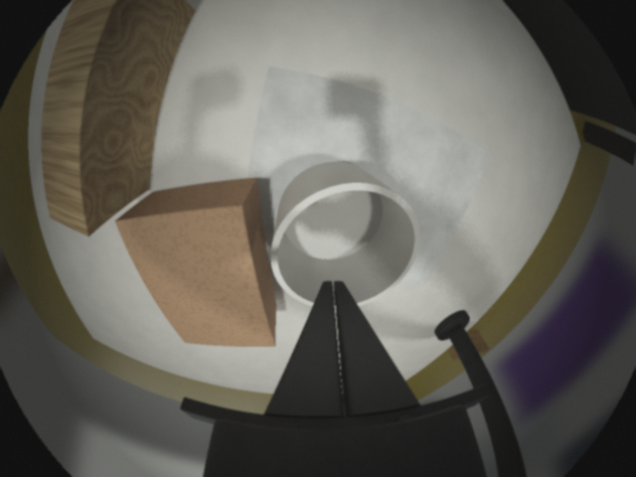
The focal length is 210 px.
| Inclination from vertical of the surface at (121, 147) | 0° |
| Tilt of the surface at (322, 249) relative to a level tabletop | 0° |
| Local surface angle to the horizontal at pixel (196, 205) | 89° |
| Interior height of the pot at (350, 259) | 7 centimeters |
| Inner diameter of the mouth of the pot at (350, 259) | 11 centimeters |
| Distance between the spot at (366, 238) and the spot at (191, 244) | 18 centimeters |
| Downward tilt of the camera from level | 57° |
